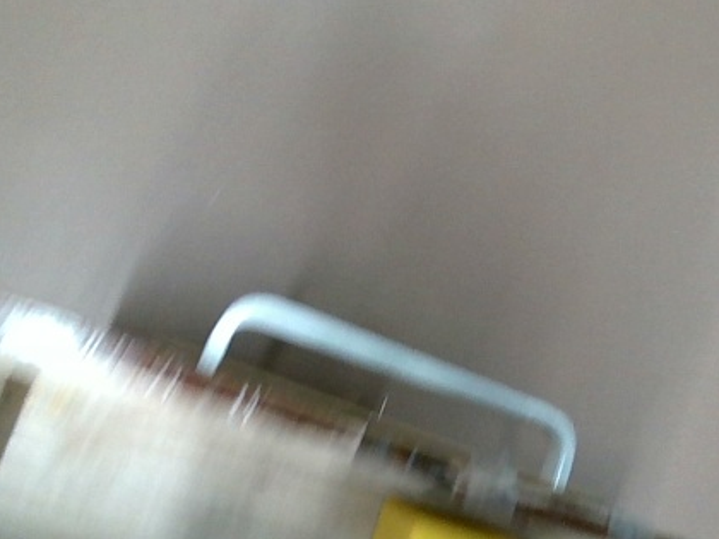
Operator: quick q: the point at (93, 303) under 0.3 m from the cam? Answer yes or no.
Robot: no
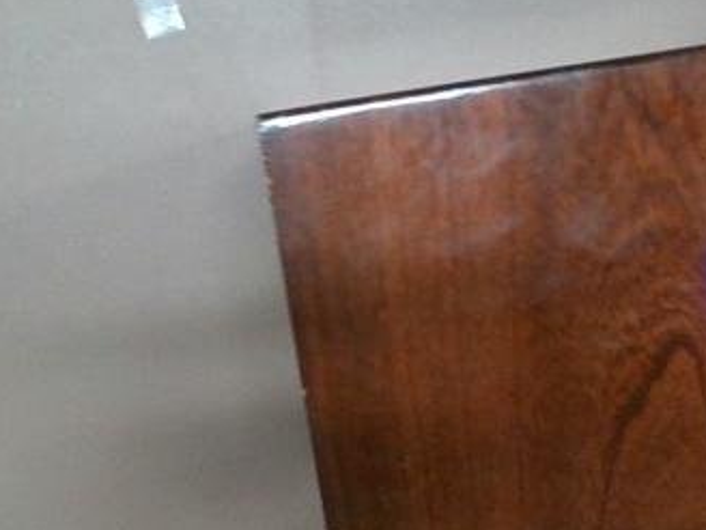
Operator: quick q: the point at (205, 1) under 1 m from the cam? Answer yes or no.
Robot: yes
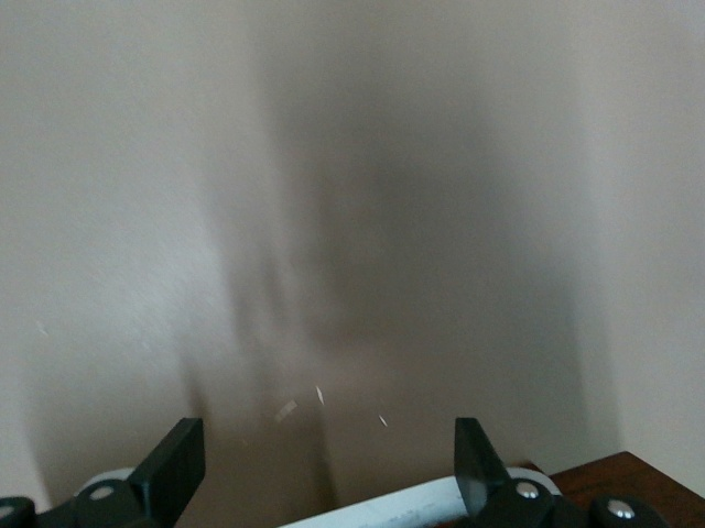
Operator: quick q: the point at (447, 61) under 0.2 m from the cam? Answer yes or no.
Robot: no
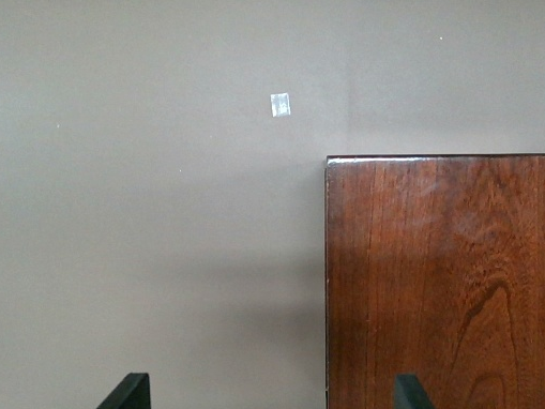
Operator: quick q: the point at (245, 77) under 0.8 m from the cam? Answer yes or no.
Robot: yes
